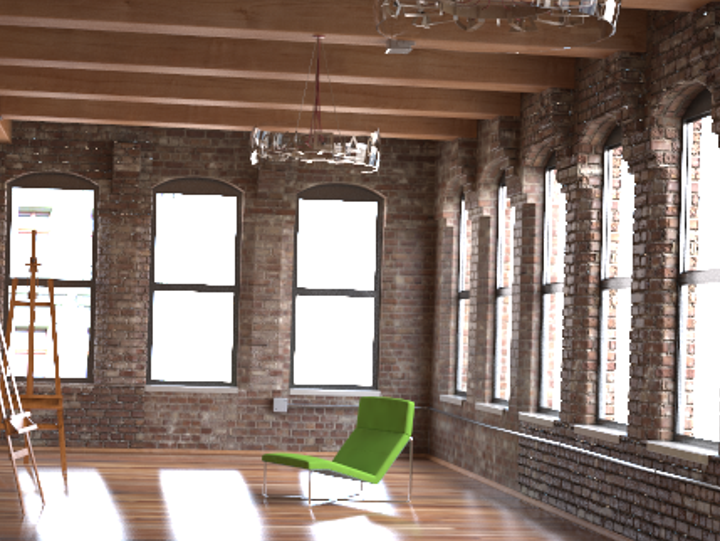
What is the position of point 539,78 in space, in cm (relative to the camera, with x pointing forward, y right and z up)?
(1087, 130, 139)

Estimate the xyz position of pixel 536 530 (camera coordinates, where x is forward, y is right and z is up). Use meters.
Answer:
(10.09, 1.19, -1.76)

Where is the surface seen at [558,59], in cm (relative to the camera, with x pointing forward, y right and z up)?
(1090, 144, 153)

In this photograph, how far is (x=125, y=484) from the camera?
474 inches

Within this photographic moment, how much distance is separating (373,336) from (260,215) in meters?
1.74

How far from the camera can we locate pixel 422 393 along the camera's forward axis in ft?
51.1

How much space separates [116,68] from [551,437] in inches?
166

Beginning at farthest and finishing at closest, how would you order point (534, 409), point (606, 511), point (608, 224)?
point (534, 409) > point (608, 224) > point (606, 511)

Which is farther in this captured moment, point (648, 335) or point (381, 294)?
point (381, 294)

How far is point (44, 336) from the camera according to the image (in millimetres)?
15120

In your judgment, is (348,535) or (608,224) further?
(608,224)

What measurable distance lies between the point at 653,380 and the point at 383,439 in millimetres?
2782

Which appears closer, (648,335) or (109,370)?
(648,335)

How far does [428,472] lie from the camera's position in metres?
13.9

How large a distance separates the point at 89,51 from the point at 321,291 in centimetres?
573

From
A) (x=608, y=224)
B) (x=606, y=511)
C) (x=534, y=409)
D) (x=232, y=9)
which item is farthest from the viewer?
(x=534, y=409)

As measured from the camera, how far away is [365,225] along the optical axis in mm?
15727

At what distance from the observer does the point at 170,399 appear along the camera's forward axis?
49.7 ft

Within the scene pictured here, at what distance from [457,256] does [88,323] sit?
3845mm

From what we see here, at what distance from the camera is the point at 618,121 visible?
381 inches

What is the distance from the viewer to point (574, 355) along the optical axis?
10.8m

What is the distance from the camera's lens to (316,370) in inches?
613

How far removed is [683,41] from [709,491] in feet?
8.65
